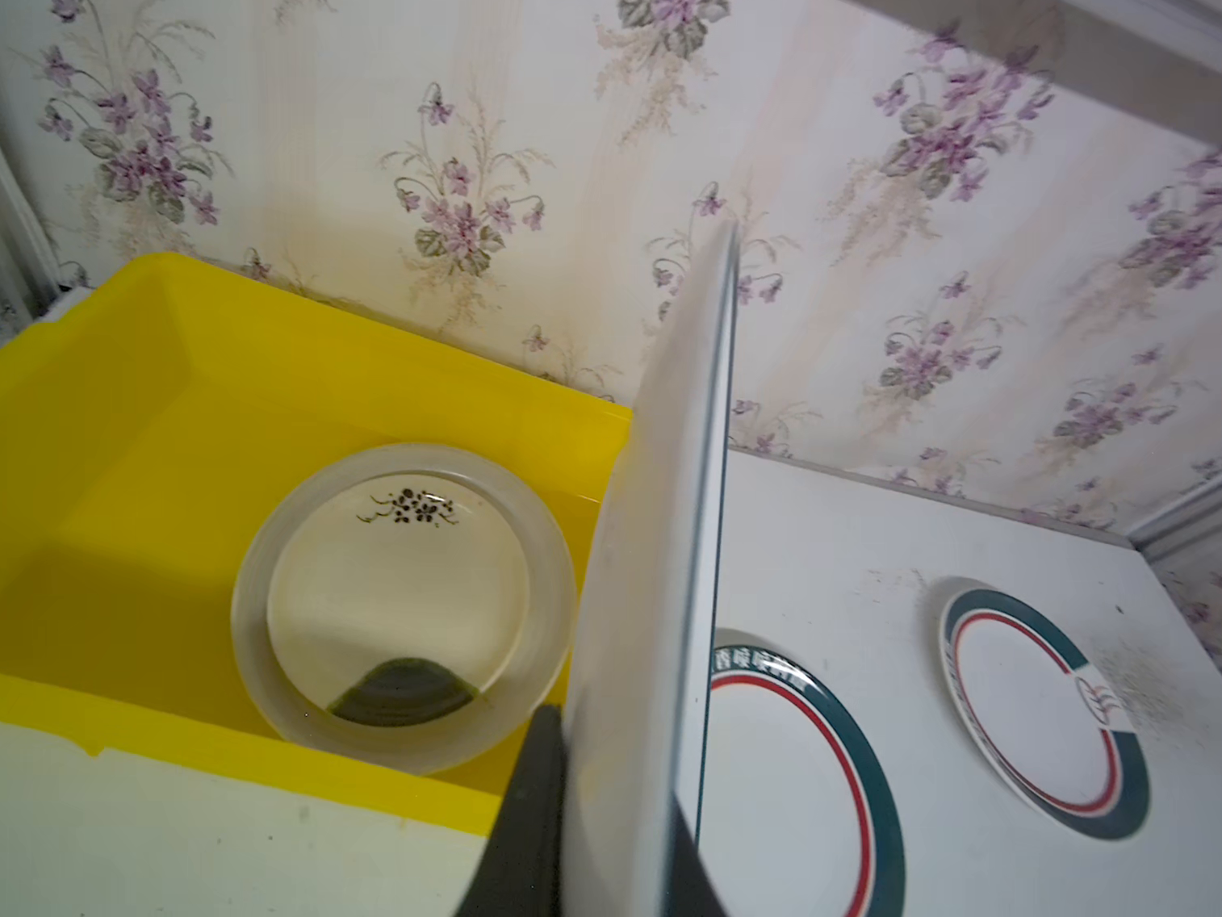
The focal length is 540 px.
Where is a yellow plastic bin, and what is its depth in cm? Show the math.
Location: (39, 542)
Opposite edges: (152, 757), (273, 288)
Apparent size = √((273 - 152)² + (757 - 288)²) = 484 px
True size ≈ 25.4 cm
Depth = focal length · true size / apparent size = 540 · 25.4 / 484 = 28.3 cm
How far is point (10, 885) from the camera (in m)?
0.237
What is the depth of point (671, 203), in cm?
42.6
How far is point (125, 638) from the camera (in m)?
0.296
